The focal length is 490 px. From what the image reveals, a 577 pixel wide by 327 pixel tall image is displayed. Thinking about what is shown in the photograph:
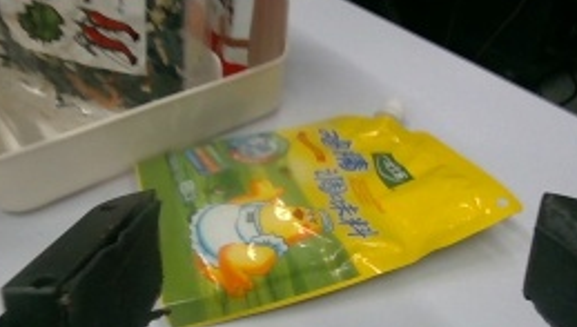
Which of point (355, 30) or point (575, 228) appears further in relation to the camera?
point (355, 30)

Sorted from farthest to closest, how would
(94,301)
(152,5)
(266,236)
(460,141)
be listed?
(460,141)
(152,5)
(266,236)
(94,301)

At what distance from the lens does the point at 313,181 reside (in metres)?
0.294

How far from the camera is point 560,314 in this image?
0.267 feet

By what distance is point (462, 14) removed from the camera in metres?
1.466

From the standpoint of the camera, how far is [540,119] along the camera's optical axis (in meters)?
0.382

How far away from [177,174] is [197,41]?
3.38 inches

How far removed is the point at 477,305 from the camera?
24.7cm

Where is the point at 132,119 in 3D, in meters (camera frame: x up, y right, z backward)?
(0.027, -0.094, -0.297)

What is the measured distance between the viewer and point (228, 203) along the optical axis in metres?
0.275

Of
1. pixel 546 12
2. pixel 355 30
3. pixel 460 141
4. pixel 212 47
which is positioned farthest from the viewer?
pixel 546 12

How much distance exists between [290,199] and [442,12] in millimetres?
1335

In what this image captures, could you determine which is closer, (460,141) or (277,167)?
(277,167)

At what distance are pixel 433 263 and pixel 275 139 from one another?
0.430 feet

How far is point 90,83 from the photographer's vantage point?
12.91 inches

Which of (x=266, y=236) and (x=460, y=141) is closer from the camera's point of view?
(x=266, y=236)

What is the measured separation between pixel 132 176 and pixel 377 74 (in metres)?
0.231

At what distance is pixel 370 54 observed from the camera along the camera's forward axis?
465 millimetres

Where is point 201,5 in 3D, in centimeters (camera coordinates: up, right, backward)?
(9.6, -5.3, -30.2)

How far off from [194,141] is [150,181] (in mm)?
52

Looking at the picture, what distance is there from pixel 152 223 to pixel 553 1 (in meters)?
1.542

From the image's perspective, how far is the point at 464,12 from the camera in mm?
1456

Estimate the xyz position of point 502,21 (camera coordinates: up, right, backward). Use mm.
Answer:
(405, 610, -1398)
